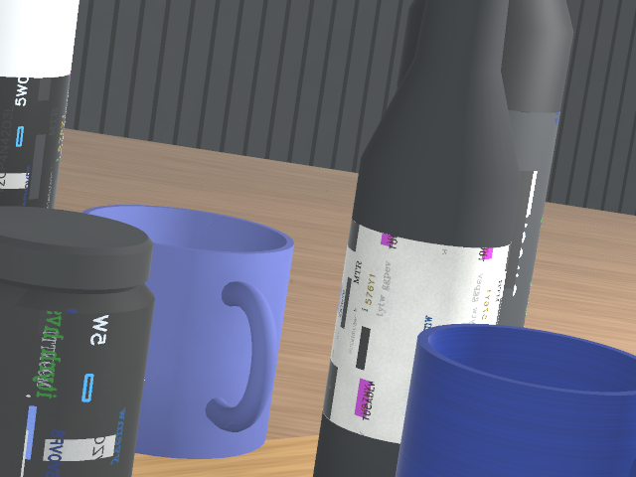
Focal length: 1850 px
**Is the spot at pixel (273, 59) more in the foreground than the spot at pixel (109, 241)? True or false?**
False

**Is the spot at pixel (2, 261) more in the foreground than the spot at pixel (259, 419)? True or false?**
True

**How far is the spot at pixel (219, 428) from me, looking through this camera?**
About 75.3 cm

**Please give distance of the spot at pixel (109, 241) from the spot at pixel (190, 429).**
About 17.5 cm

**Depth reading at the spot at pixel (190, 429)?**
About 74.7 cm

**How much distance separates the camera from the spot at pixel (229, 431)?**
About 75.6 cm

